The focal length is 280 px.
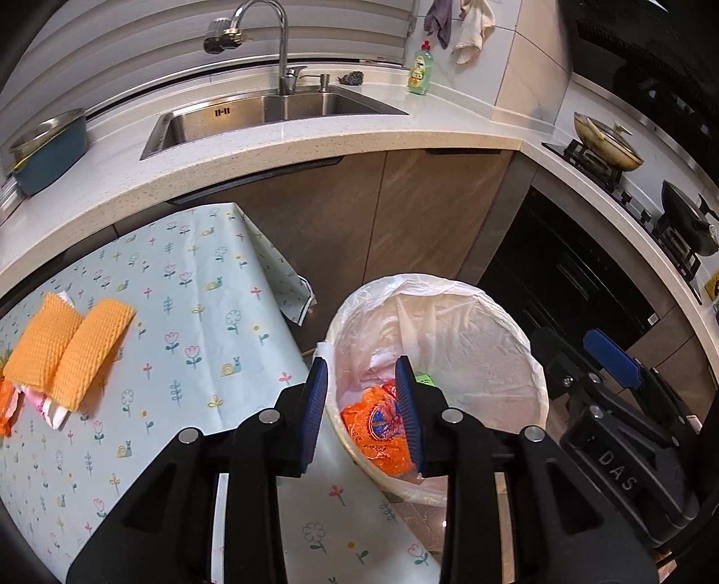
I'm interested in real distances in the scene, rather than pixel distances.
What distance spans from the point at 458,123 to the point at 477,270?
630mm

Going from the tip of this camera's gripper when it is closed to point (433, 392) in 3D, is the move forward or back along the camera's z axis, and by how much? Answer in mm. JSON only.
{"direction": "back", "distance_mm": 37}

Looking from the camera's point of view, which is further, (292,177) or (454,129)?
(454,129)

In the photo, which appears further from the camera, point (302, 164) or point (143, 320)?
point (302, 164)

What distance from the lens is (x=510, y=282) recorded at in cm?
93.3

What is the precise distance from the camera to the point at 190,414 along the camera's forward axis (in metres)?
0.178

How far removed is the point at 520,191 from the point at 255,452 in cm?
95.2

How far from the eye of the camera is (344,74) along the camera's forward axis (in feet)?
2.510

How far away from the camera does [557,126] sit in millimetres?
897

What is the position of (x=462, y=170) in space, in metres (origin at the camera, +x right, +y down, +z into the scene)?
(0.268, -0.320, 0.646)

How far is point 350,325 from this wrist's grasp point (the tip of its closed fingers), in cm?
15.1

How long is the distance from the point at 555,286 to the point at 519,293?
16.4 cm

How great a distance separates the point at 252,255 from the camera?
0.303 metres

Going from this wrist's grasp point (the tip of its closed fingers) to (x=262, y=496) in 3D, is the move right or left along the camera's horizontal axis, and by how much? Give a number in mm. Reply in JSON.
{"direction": "left", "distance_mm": 22}

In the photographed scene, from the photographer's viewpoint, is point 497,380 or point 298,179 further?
point 298,179

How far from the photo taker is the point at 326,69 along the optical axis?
2.364ft

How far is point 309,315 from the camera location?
589 millimetres

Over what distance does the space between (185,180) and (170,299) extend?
187mm

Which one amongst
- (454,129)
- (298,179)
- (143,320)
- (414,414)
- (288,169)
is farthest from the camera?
(454,129)

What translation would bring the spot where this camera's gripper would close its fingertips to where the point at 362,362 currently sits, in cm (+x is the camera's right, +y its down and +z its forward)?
(0.3, 6.2, 23.8)

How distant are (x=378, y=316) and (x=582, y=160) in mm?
973

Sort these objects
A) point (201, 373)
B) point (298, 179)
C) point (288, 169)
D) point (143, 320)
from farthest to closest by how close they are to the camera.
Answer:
point (298, 179)
point (288, 169)
point (143, 320)
point (201, 373)

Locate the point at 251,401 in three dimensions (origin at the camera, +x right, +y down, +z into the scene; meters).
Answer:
(-0.086, 0.087, 0.195)

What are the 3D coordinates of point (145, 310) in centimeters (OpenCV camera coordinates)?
(-23.0, 2.0, 23.1)

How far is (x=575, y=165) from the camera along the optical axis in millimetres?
642

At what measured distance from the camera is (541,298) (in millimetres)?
829

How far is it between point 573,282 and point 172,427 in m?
0.993
